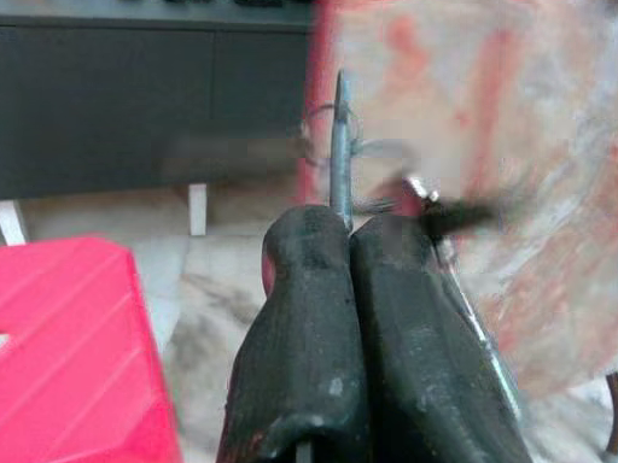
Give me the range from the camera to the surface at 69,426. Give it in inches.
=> about 15.0 in
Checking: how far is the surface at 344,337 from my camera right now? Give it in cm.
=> about 6.2 cm
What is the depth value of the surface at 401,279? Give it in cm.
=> about 7.0 cm
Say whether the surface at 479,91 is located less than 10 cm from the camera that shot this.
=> no
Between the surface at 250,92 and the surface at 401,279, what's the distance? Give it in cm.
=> about 88.5 cm
